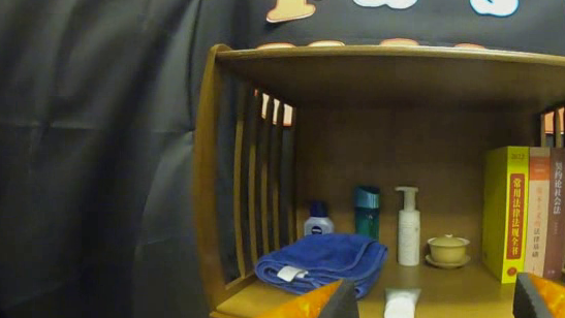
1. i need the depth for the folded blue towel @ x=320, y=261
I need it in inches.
21 in
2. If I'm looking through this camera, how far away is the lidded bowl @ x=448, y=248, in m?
0.59 m
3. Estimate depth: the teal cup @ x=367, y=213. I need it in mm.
692 mm
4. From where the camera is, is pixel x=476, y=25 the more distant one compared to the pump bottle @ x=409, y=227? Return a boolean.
true
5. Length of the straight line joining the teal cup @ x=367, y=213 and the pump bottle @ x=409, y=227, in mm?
97 mm
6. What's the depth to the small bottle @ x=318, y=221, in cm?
73 cm
